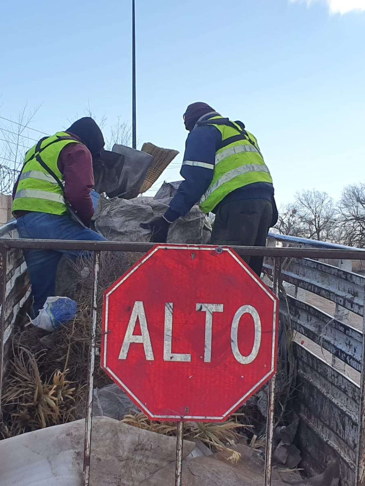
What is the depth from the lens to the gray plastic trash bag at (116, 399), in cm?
290.2
